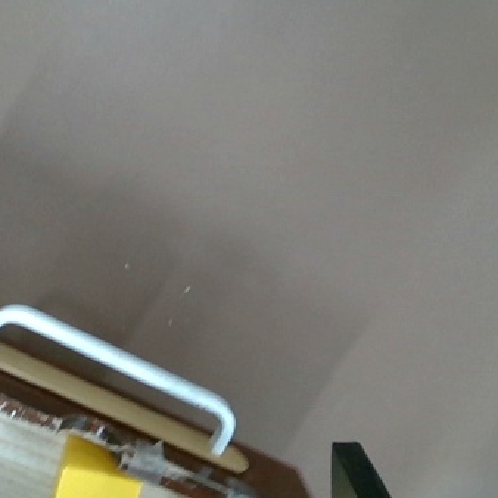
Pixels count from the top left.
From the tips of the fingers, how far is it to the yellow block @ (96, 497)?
about 0.195 m
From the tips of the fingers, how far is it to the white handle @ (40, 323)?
about 0.185 m
